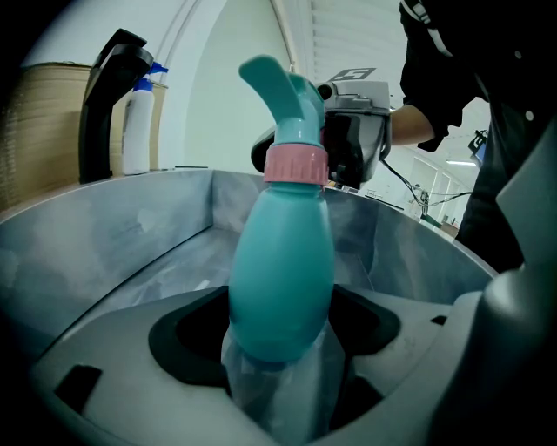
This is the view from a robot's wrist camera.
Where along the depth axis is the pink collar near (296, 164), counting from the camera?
Approximately 58 millimetres
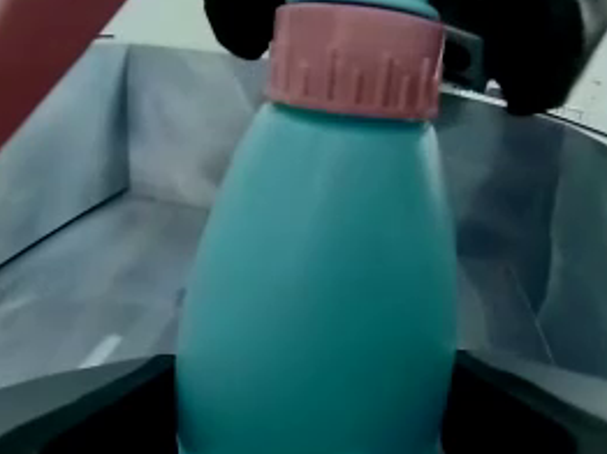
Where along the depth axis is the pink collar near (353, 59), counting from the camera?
Approximately 55 millimetres
